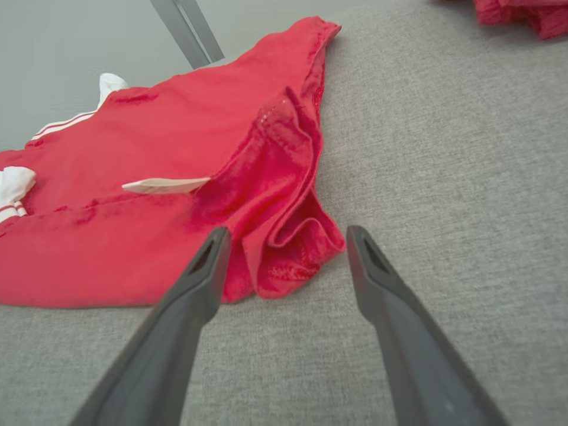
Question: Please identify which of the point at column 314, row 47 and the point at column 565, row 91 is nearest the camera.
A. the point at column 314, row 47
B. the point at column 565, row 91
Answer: B

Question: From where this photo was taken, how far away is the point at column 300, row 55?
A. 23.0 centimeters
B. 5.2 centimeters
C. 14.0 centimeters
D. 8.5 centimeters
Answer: A

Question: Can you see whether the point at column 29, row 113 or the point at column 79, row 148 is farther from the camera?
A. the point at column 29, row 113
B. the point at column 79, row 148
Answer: A

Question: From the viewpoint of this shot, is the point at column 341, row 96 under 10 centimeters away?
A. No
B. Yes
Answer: A

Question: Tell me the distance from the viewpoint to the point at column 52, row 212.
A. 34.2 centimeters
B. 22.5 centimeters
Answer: B

